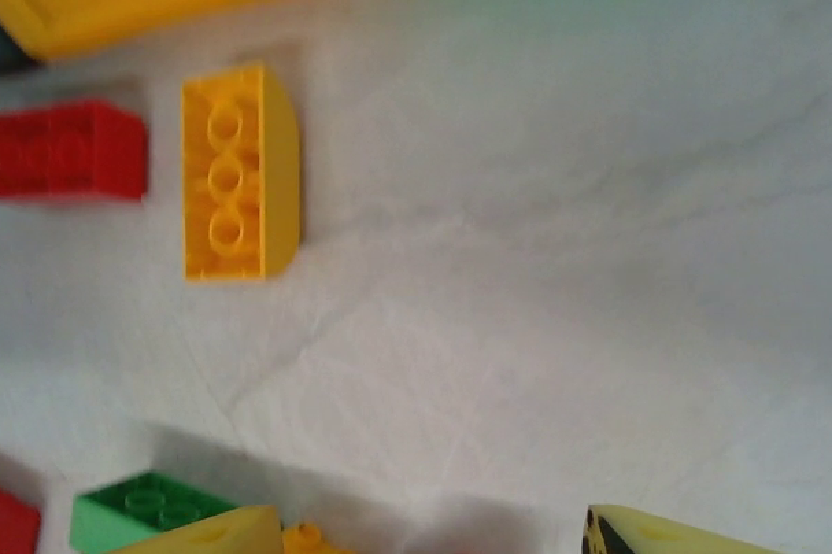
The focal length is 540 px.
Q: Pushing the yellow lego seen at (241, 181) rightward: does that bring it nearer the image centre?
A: yes
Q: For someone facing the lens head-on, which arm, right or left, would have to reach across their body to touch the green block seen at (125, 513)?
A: left
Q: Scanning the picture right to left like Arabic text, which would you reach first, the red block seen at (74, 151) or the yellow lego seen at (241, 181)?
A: the yellow lego
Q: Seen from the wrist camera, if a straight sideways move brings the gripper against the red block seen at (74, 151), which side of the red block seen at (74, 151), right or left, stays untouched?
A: left
